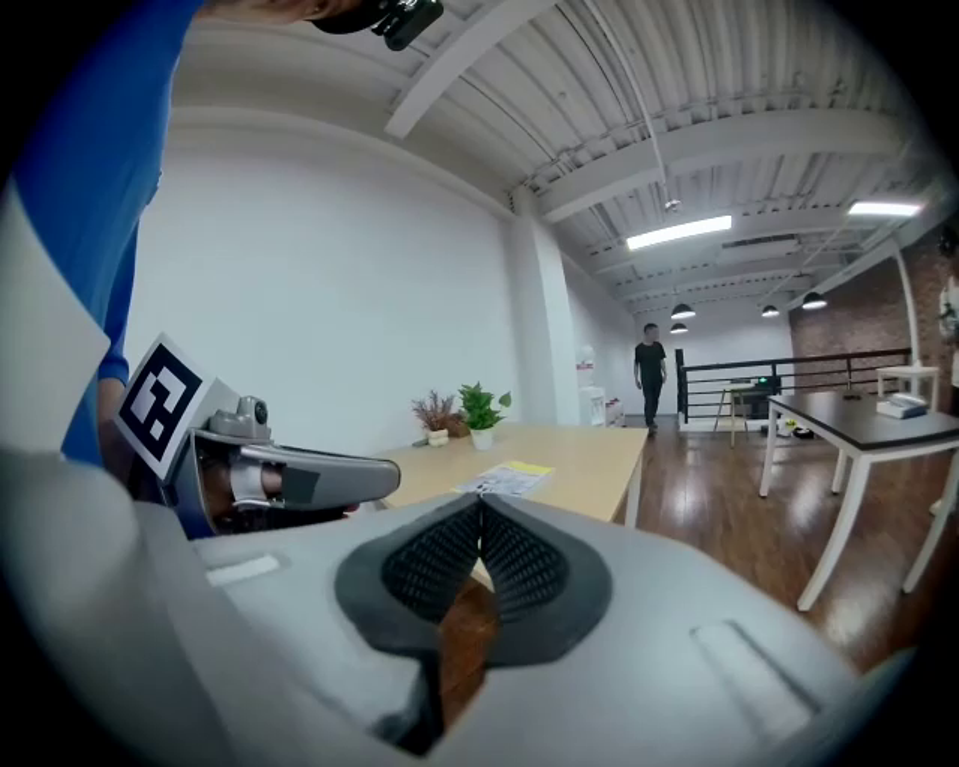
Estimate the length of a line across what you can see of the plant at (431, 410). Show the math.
True span ≈ 19.1 cm
Edges: (413, 404), (450, 416)
Apparent span = √((450 - 413)² + (416 - 404)²) = 39 px
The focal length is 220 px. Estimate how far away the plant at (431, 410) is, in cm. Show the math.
Depth = focal length · true span / apparent span = 220 · 19.1 / 39 = 107.7 cm
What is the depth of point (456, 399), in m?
1.413
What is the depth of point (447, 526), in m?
0.083
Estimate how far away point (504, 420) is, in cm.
175.2
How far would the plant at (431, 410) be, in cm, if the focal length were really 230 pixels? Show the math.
Depth = focal length · true span / apparent span = 230 · 19.1 / 39 = 112.6 cm
